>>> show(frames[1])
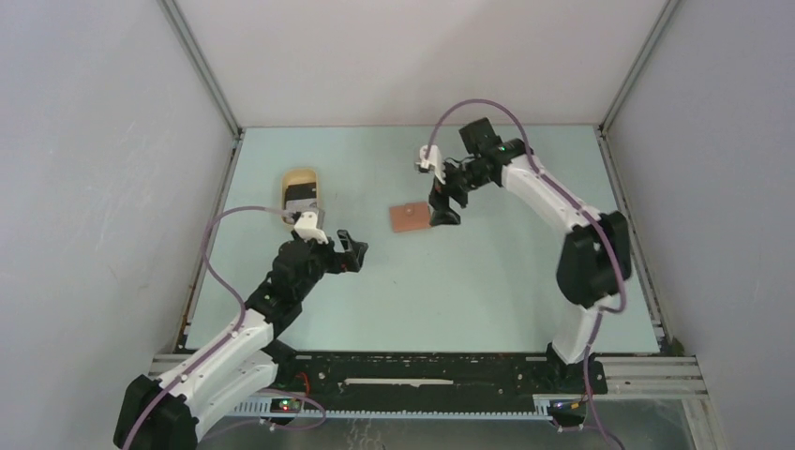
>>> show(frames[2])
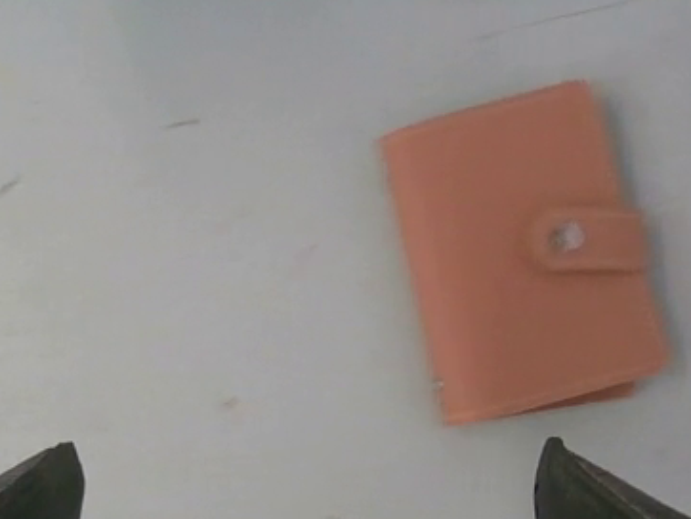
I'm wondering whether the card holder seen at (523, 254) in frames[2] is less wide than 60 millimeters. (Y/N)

N

